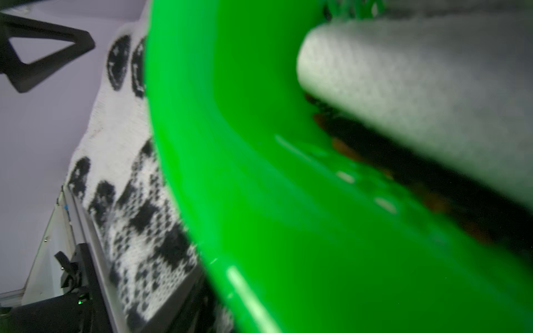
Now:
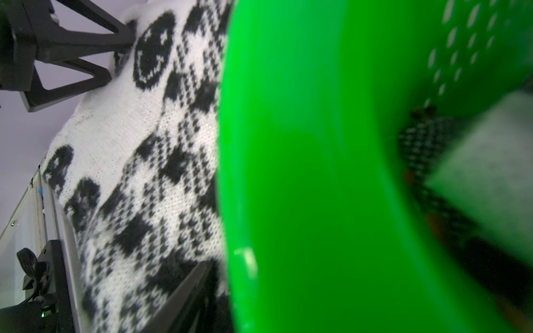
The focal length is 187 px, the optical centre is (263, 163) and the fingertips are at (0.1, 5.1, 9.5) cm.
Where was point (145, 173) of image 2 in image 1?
[150, 166]
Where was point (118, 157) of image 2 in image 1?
[127, 158]
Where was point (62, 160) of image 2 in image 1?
[82, 170]
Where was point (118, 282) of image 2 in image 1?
[134, 254]
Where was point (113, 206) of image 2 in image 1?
[127, 198]
